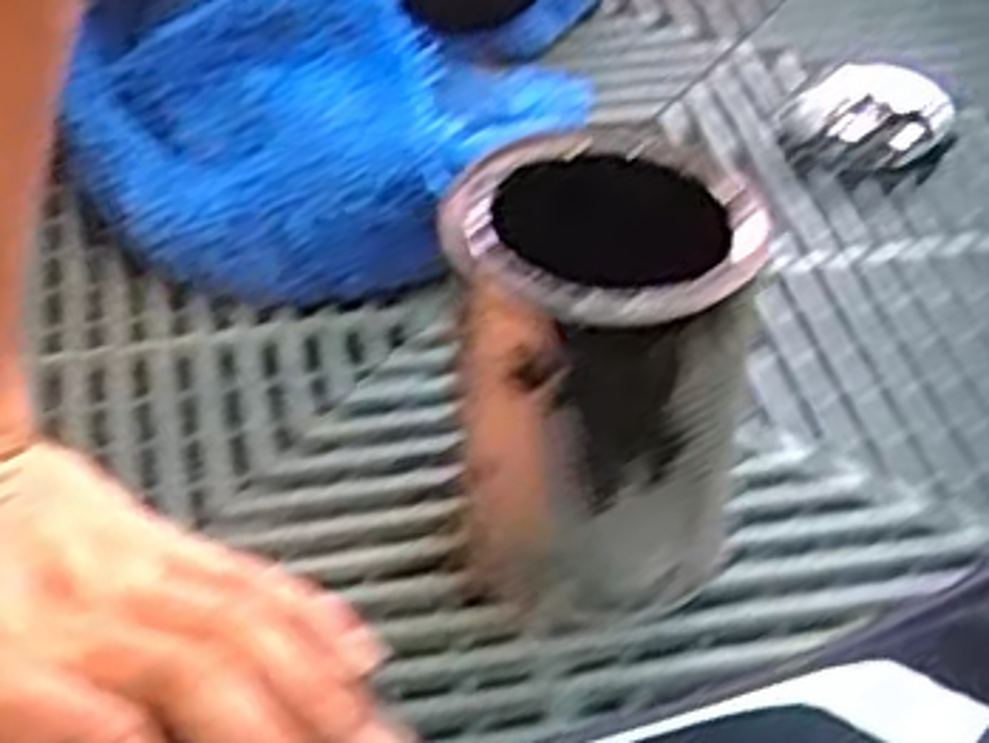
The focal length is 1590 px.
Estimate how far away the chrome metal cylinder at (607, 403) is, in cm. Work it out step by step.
Endpoints: (604, 124), (604, 621)
True size ≈ 12.2 cm
Size in the image = 621 - 124 = 497 px
Distance = focal length * true size / size in the image = 1590 * 12.2 / 497 = 39.0 cm
